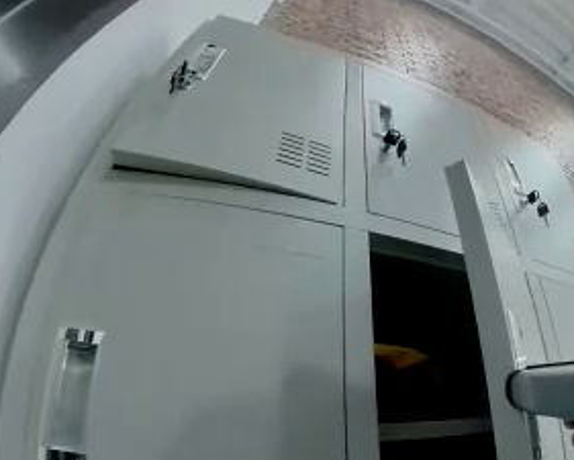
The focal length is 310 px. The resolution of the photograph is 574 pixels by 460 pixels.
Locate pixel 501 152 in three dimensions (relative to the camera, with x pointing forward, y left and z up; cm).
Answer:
(56.7, -43.4, 19.3)

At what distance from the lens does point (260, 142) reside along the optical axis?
40.3 centimetres

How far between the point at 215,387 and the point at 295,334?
0.269 ft

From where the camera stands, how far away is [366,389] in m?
0.24

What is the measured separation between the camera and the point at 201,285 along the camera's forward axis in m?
0.28

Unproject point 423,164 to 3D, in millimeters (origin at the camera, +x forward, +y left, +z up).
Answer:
(463, -206, 111)

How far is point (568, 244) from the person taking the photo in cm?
44.6

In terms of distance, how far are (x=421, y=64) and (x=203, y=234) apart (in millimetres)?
2129

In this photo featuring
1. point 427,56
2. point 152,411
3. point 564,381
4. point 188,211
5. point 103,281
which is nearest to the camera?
point 564,381

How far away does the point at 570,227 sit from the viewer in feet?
1.58

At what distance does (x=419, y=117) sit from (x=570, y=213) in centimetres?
40.9

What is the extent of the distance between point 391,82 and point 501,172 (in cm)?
28.4

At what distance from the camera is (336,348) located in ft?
0.86

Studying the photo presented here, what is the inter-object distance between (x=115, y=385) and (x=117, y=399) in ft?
0.04

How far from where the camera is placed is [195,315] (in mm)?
266

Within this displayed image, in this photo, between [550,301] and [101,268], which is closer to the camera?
[101,268]

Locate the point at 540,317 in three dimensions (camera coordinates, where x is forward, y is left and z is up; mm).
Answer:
(322, -349, -105)

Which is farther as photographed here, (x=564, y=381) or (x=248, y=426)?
(x=248, y=426)

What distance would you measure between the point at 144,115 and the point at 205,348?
29.0cm

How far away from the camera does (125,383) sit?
0.22 m

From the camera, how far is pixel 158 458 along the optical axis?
0.627 feet

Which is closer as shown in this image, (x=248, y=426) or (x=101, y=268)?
(x=248, y=426)

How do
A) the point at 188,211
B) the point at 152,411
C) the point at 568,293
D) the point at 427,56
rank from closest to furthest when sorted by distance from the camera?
the point at 152,411 < the point at 188,211 < the point at 568,293 < the point at 427,56
